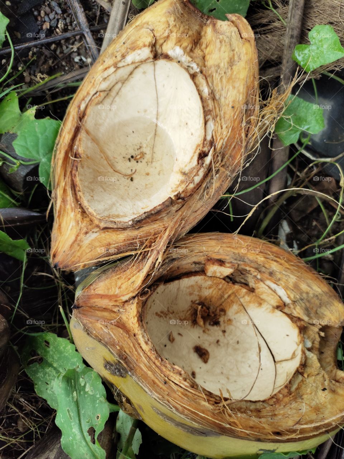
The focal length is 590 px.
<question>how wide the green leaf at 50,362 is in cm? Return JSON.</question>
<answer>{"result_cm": 4.7}</answer>
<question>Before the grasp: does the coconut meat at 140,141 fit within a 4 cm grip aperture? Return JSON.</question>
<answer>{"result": false}</answer>
